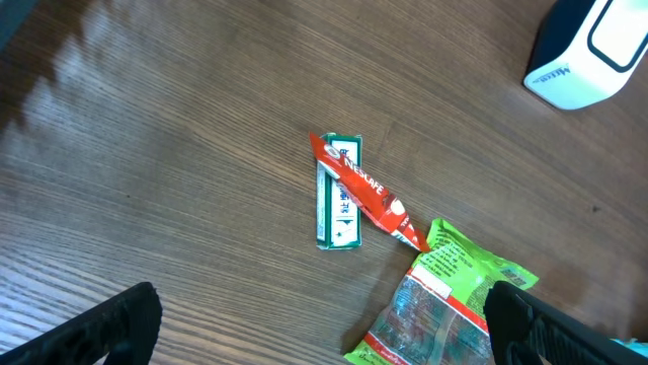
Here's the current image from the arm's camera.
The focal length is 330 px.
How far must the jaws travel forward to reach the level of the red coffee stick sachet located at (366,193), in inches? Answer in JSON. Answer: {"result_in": 6.9}
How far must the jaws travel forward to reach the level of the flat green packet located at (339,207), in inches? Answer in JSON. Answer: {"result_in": 6.5}
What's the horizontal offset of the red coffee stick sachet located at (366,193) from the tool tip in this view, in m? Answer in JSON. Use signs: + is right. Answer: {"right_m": 0.035}
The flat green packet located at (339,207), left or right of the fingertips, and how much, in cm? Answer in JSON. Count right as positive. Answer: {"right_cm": 1.2}
